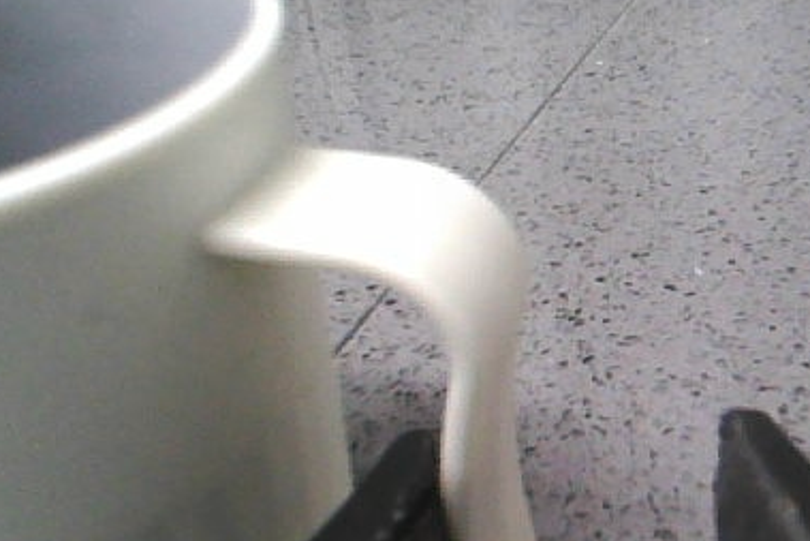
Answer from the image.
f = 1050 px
Is the mug handle near (475, 364) less than 4 centimeters away from the gripper tips or not? Return a boolean. -> True
